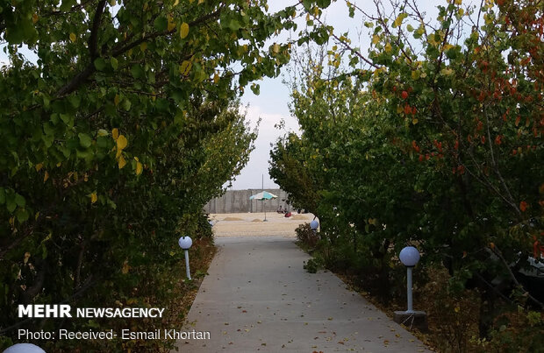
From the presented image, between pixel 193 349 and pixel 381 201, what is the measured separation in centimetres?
318

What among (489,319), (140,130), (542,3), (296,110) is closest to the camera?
(140,130)

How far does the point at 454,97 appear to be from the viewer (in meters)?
6.43

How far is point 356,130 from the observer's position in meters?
11.2

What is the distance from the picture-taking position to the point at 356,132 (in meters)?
10.9

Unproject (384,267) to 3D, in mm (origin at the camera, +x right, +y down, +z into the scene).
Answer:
(2195, 1777, 11281)

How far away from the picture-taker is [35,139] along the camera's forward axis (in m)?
3.13

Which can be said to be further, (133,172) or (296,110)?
(296,110)

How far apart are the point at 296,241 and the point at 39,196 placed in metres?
21.1

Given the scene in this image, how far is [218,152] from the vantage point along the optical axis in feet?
56.1

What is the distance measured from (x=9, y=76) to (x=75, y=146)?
6.20ft

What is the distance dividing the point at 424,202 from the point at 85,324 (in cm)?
447

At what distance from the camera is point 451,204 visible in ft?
23.0

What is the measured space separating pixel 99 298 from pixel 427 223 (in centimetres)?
407

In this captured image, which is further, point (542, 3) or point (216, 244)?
point (216, 244)

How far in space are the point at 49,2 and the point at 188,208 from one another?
6534 mm

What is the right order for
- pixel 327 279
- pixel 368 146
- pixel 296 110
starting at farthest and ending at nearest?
pixel 296 110
pixel 327 279
pixel 368 146

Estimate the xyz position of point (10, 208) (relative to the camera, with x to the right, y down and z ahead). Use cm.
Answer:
(-140, 17, 310)

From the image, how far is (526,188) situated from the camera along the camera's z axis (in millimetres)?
6621

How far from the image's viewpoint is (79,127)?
12.0ft

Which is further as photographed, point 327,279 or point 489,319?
point 327,279

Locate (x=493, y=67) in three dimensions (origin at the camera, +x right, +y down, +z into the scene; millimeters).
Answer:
(1919, -950, 5020)

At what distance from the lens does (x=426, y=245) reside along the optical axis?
7.69m
